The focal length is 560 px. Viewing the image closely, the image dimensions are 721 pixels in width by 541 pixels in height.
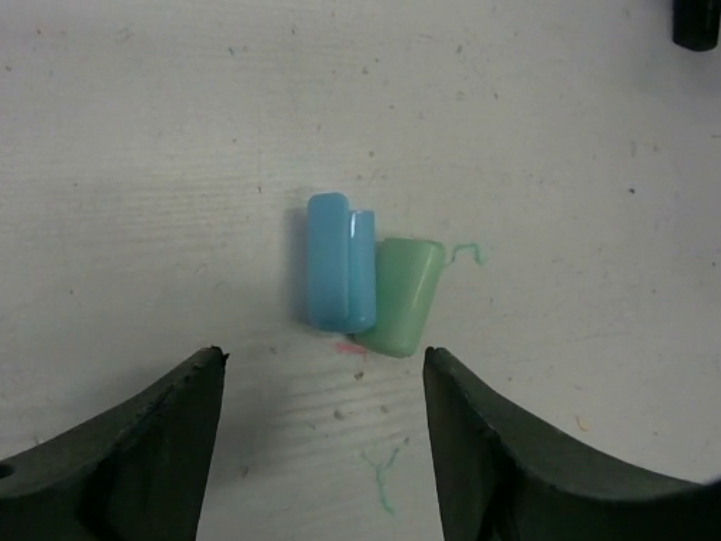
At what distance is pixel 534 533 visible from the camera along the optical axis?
6.5 centimetres

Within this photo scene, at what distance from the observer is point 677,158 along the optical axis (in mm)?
271

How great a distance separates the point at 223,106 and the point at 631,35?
7.83 inches

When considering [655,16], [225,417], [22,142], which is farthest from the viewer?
[655,16]

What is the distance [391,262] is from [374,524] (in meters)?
0.095

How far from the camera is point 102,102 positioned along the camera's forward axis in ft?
0.552

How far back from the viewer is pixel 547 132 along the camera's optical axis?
238 millimetres

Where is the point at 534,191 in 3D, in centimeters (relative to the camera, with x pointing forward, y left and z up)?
(23.4, -7.3, 3.4)

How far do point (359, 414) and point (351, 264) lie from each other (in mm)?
58

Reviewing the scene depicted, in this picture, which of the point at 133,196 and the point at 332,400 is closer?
the point at 133,196

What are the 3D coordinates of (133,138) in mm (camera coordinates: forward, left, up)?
(172, 70, 41)

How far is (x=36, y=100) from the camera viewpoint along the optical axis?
161 mm

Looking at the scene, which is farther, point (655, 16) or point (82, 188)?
point (655, 16)

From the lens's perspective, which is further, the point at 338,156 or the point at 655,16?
the point at 655,16

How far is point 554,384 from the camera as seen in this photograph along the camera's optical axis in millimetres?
236

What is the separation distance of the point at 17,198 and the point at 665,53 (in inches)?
11.22

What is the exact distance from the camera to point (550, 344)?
0.235 meters

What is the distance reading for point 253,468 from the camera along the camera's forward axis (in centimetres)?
18.4

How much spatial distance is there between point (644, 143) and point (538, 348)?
114 mm

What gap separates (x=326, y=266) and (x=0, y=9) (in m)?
0.120

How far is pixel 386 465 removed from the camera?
203 millimetres

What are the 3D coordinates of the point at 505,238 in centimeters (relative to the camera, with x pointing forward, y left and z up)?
(22.7, -5.9, 1.3)

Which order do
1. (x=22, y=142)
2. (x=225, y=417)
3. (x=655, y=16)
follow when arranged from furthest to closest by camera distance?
(x=655, y=16) > (x=225, y=417) > (x=22, y=142)
